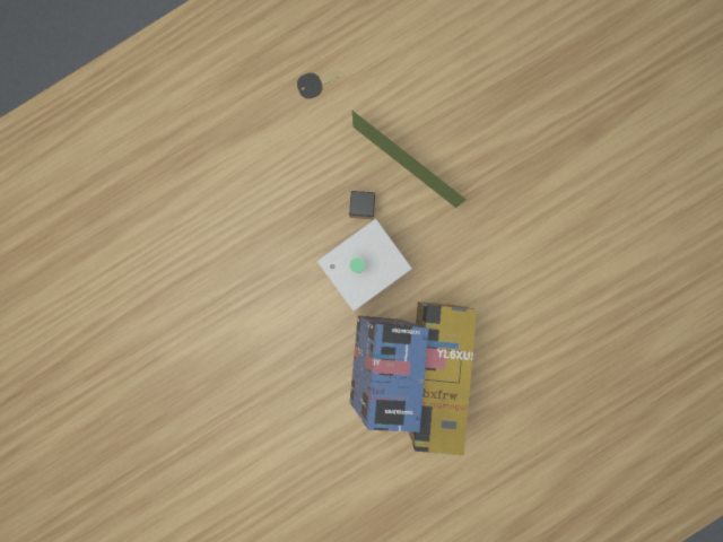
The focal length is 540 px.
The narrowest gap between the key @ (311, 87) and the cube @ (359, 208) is 4 inches.
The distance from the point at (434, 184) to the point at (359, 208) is 3 inches.
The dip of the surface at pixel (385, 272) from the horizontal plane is 0°.
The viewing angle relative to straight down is 1°.
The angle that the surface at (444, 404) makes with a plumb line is 90°.
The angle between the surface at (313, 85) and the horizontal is 0°.
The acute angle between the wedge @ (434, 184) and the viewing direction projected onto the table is 50°.
